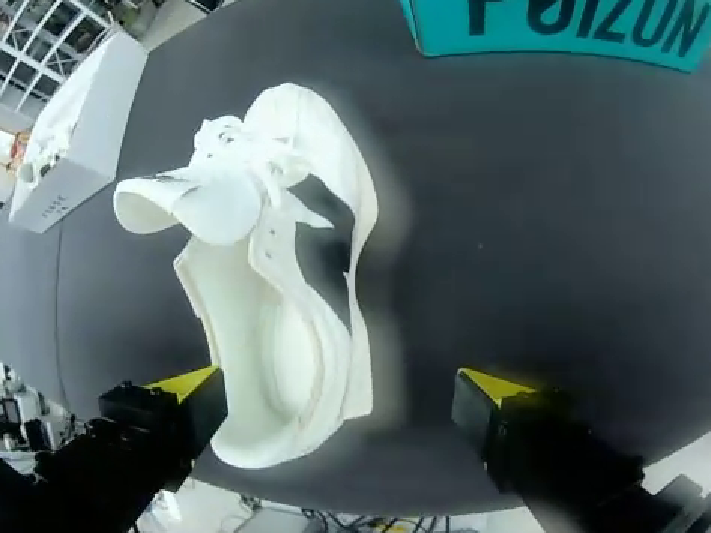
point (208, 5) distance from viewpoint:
52.9 cm
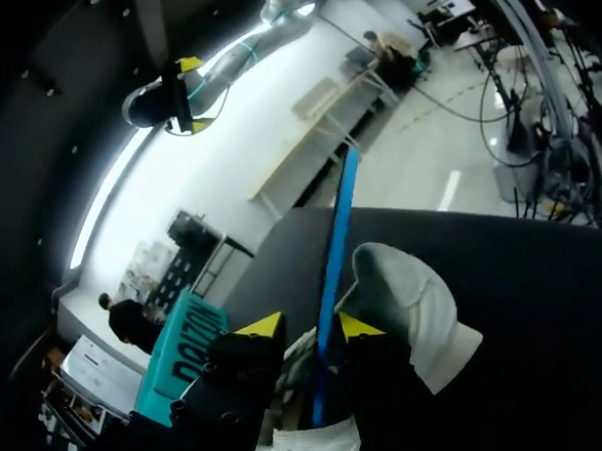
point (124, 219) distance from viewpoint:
228.8 cm
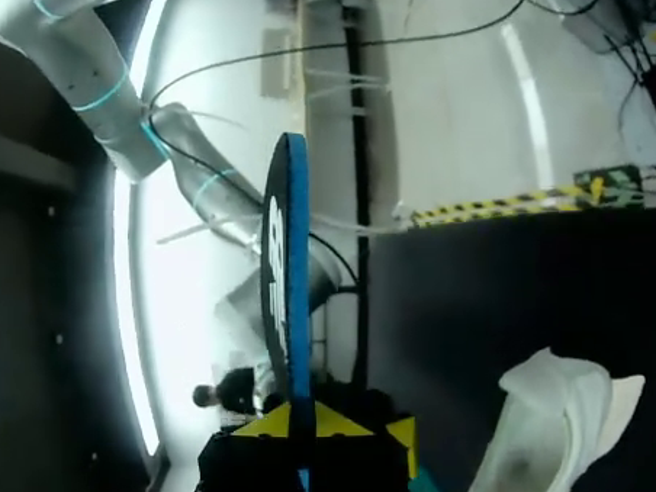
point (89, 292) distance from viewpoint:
245.9 cm
